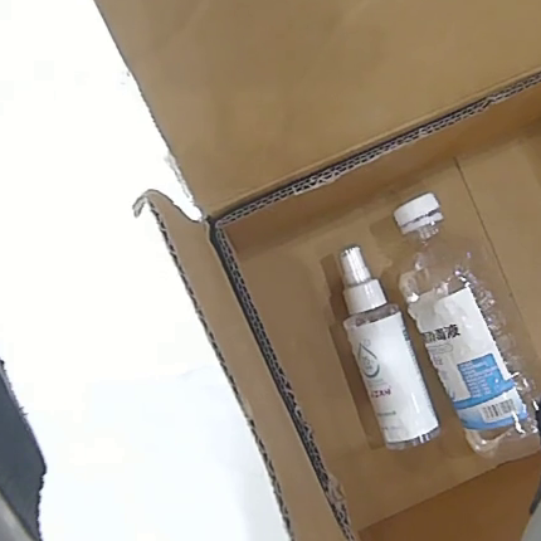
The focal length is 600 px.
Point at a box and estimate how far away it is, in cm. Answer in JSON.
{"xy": [498, 33], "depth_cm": 25.9}
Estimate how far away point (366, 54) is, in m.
0.24
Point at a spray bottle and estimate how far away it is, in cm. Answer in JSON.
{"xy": [385, 371], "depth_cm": 40.1}
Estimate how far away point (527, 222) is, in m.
0.44
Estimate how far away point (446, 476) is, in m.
0.43
